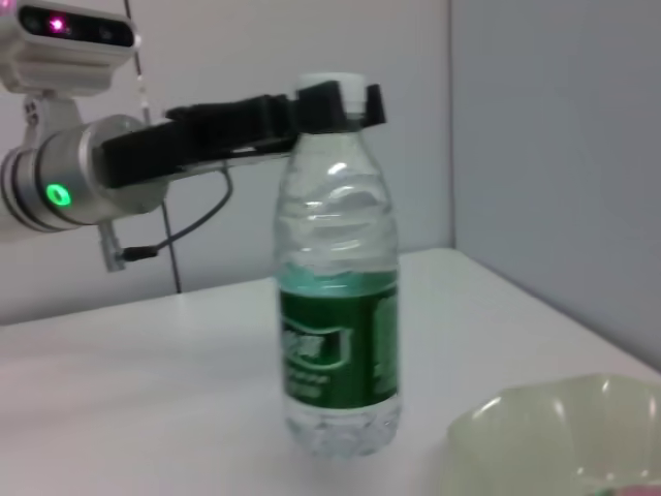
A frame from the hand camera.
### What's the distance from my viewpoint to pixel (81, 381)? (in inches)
approximately 21.8 inches

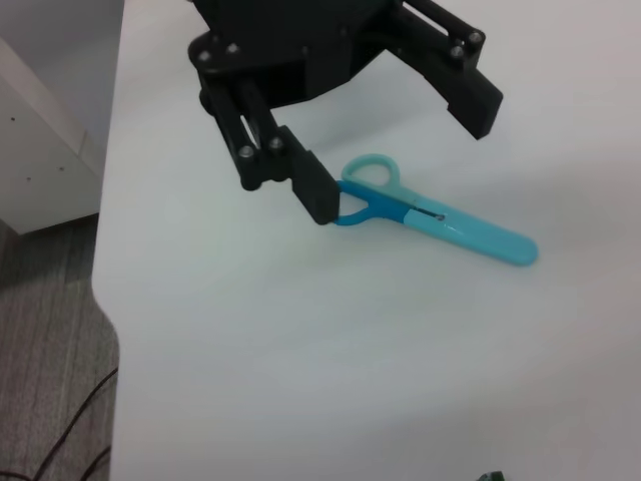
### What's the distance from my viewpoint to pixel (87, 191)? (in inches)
approximately 62.7 inches

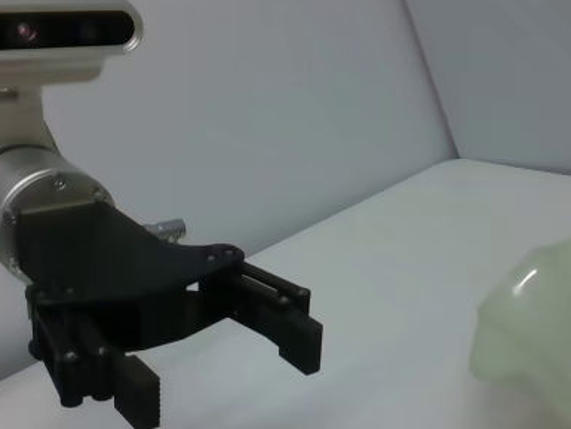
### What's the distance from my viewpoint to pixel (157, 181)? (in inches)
approximately 32.9 inches

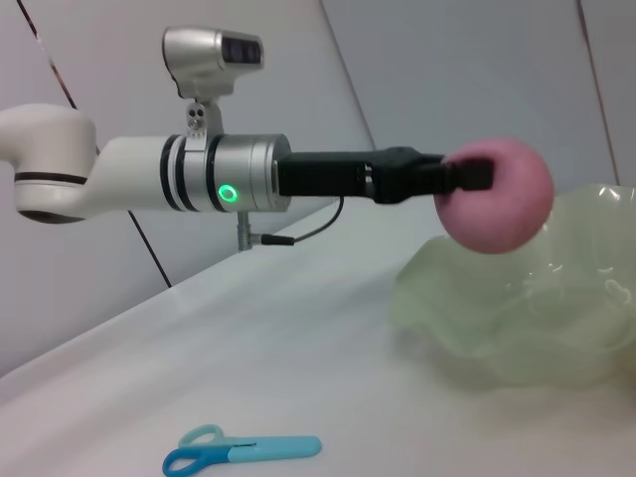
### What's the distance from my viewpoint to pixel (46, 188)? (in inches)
approximately 17.4 inches

